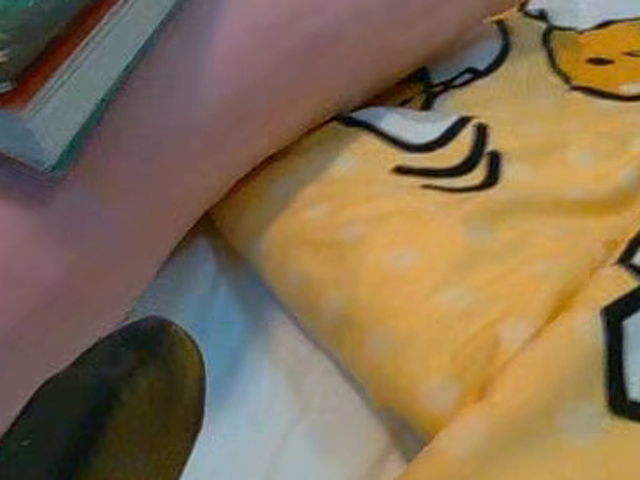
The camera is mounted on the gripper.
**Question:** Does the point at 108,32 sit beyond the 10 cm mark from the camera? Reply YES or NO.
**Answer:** YES

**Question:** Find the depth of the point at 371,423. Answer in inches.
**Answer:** 9.1 in

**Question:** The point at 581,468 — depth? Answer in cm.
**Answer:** 15.4 cm

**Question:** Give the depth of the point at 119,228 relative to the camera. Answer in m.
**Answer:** 0.229 m

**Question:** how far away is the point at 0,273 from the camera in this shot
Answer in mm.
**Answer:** 205 mm

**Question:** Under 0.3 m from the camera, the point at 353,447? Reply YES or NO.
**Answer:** YES

